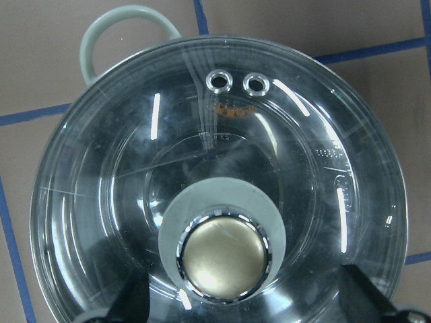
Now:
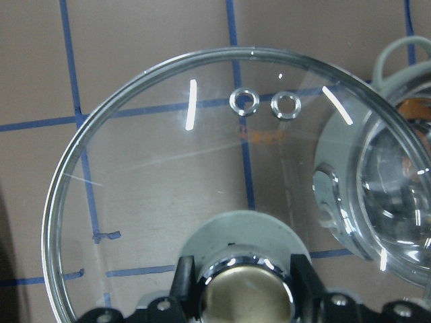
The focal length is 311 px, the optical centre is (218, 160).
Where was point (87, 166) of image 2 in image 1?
out of view
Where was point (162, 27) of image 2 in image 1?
out of view
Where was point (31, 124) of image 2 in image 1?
out of view
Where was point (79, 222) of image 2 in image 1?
out of view
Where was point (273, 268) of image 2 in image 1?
moved
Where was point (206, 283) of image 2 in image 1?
moved
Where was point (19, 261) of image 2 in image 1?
out of view
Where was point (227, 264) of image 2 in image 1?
moved
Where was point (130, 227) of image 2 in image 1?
out of view
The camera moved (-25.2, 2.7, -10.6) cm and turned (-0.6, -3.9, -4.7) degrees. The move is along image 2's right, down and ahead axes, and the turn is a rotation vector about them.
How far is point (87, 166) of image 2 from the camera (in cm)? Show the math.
Same point in image 1: out of view, so can't triangulate
Depth by eye ~ 46.2 cm
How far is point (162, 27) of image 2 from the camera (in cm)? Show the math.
Same point in image 1: out of view, so can't triangulate
Depth by eye ~ 44.2 cm
